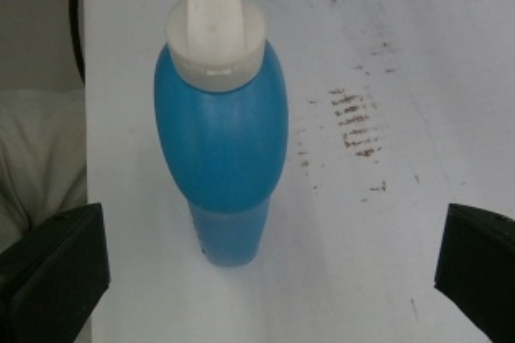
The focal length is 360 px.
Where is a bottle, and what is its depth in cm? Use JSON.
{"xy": [220, 99], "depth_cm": 12.2}
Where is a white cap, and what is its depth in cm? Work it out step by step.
Position in the image: (217, 28)
Edge pixels: (169, 45), (263, 45)
Size in the image = 263 - 169 = 94 px
True size ≈ 2.9 cm
Distance from the camera = focal length × true size / size in the image = 360 × 2.9 / 94 = 11.1 cm
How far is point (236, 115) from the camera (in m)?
0.124
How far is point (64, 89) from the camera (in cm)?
110.2
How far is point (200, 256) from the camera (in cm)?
27.8
